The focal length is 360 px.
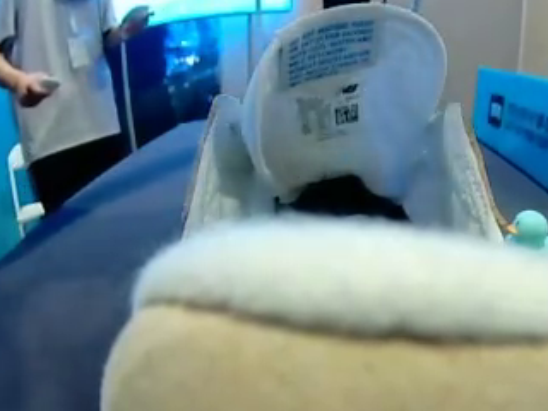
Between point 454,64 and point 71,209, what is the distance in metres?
1.738

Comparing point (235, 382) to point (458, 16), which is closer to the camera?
point (235, 382)

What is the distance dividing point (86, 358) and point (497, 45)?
1941 millimetres

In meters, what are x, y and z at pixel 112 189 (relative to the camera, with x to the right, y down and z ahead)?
(-0.226, -0.034, 0.471)

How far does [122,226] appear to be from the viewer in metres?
0.343

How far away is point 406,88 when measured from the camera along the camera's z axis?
0.347 ft

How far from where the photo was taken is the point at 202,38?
6.598 ft

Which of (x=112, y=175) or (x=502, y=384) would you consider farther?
(x=112, y=175)

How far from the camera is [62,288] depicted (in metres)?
0.253

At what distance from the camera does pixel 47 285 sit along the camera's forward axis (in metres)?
0.262

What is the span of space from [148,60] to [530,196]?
1.929 m

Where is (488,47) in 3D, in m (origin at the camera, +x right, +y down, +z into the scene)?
(0.976, -0.864, 1.449)

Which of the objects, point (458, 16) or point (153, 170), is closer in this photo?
point (153, 170)

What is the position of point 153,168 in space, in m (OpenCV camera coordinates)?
(-0.185, -0.063, 0.532)

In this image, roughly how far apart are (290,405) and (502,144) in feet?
1.898

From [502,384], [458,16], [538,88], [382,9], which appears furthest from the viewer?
[458,16]

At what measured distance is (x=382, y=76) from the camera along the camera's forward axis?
105mm

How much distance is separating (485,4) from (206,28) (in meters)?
1.478

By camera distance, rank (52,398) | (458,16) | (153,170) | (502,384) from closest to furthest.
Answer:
(502,384)
(52,398)
(153,170)
(458,16)

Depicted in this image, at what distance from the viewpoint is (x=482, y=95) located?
555mm

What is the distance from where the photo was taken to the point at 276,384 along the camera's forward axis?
0.035m

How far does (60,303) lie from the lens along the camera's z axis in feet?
0.763

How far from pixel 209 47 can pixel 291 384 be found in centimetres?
227.3
